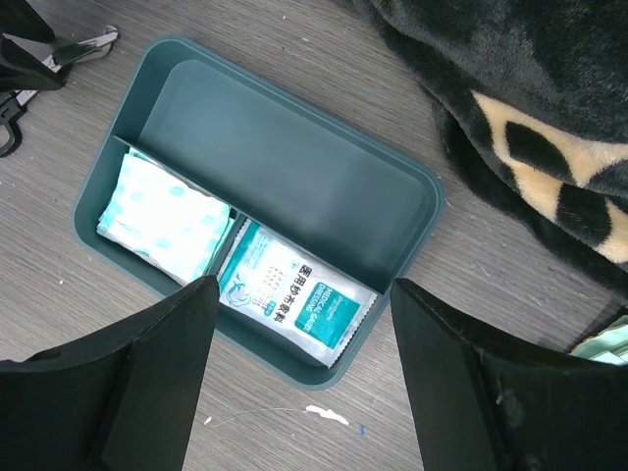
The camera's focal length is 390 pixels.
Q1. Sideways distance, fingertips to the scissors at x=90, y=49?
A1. Left 6.3 in

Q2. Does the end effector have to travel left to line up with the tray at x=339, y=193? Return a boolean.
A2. False

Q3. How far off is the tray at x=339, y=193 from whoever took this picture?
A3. Around 10.2 in

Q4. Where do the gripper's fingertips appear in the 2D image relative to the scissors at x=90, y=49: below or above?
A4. Below

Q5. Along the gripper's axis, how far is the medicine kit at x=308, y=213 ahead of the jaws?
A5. Around 3.9 in

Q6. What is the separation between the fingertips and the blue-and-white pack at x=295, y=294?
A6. Around 4.3 in

